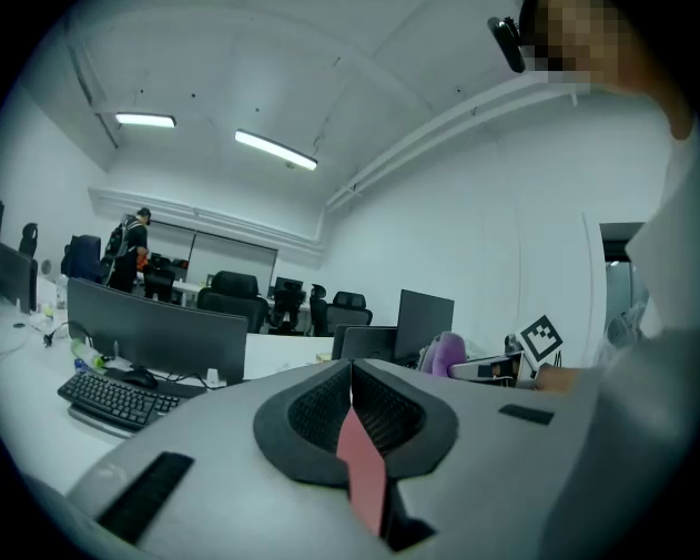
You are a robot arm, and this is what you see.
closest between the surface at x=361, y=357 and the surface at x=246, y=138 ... surface at x=361, y=357
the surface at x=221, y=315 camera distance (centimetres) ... 48
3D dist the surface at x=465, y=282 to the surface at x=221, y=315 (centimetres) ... 161
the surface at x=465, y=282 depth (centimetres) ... 125
